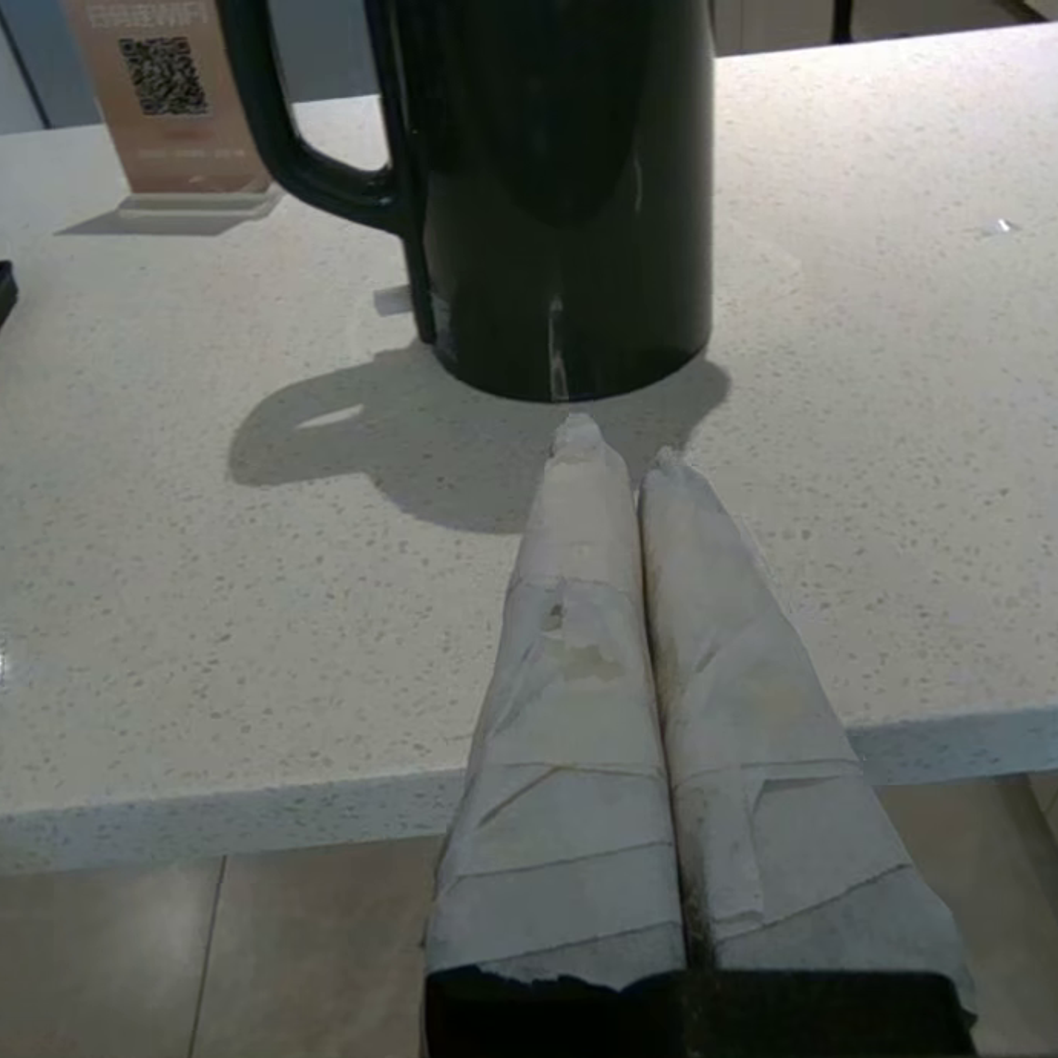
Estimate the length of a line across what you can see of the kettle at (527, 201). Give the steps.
Actual size ≈ 17.1 cm
Opposite edges: (302, 201), (712, 201)
Size in pixels = 712 - 302 = 410 px
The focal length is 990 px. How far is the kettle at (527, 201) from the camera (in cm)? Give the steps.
Depth = focal length × actual size / size in pixels = 990 × 17.1 / 410 = 41.3 cm
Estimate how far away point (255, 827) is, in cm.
32.1
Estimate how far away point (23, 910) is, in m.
1.194
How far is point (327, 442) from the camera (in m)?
0.436
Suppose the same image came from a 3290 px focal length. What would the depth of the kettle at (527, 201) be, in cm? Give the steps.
Depth = focal length × actual size / size in pixels = 3290 × 17.1 / 410 = 137.2 cm
